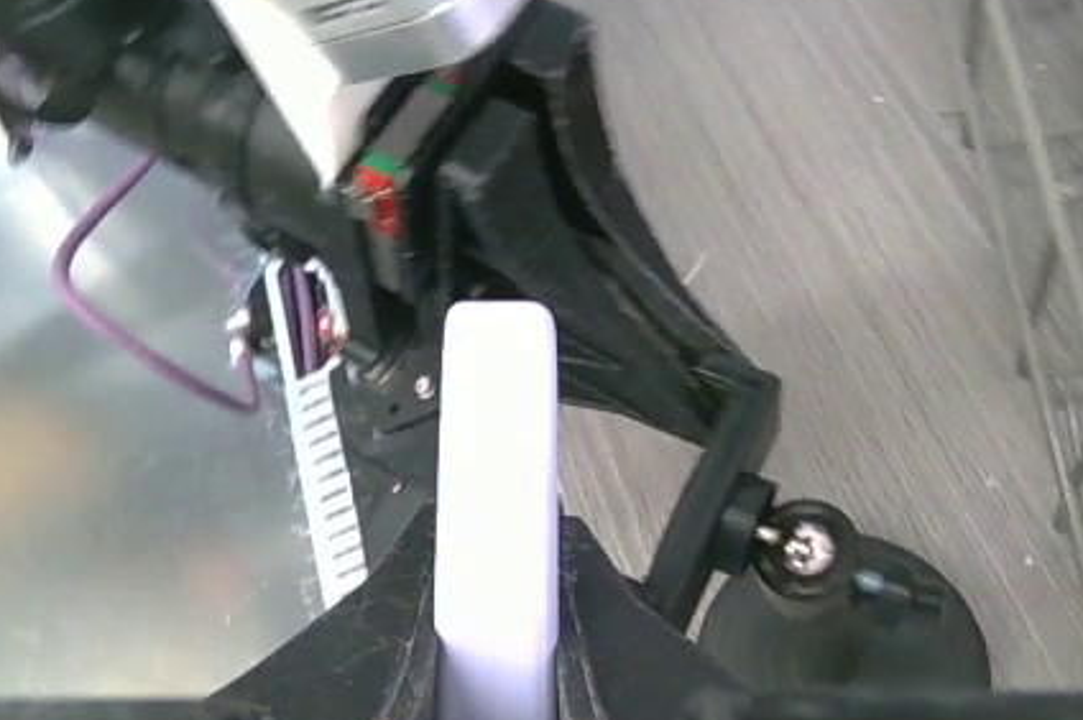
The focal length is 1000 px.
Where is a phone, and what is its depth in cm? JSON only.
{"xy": [496, 440], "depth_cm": 9.8}
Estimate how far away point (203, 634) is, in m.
0.51
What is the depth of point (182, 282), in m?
0.62
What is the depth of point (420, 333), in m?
0.27
